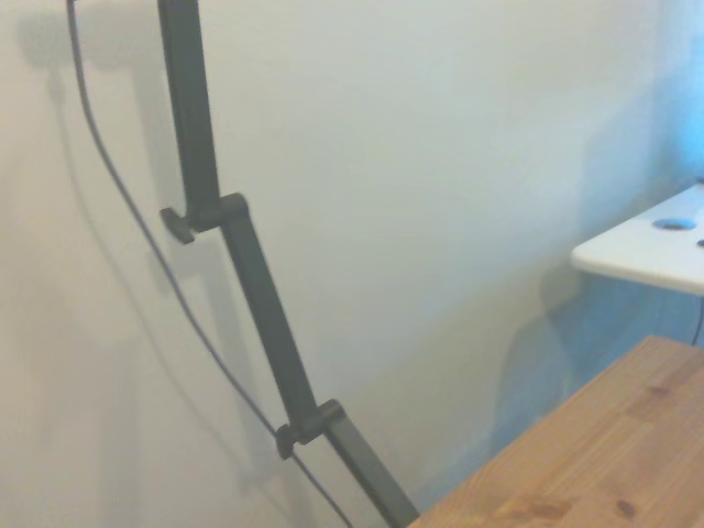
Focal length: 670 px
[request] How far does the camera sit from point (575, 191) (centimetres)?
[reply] Around 119 cm.
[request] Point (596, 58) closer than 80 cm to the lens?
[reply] Nope.
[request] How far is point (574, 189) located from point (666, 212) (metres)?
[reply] Around 0.15 m.
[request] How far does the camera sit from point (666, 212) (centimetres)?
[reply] Around 116 cm.
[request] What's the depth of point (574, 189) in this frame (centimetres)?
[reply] Around 119 cm.
